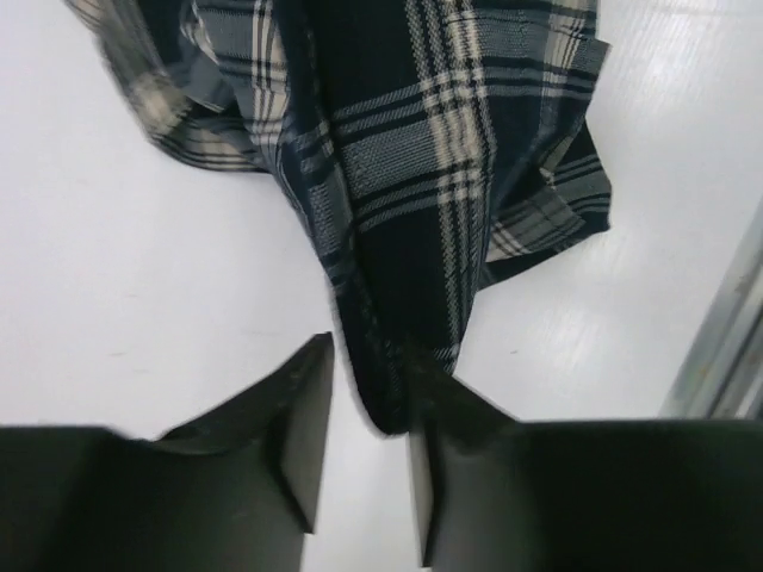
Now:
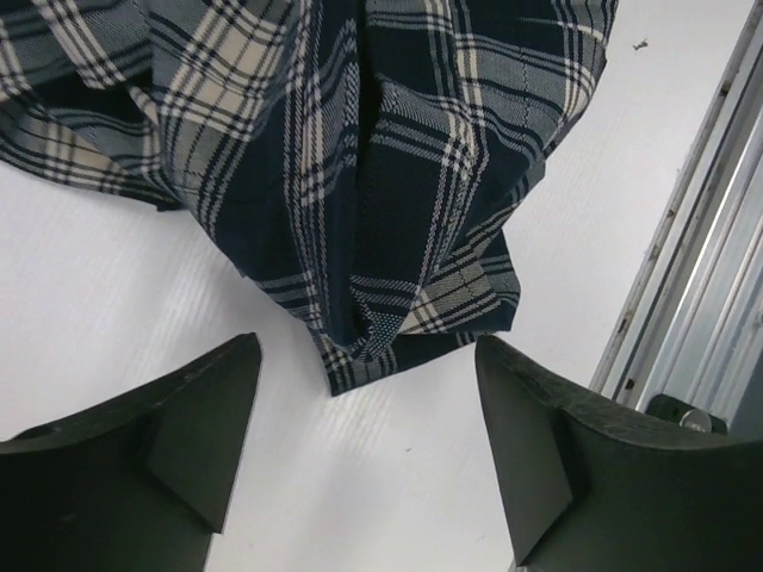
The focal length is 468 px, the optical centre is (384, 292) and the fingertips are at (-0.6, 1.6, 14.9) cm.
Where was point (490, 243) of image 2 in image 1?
[570, 146]
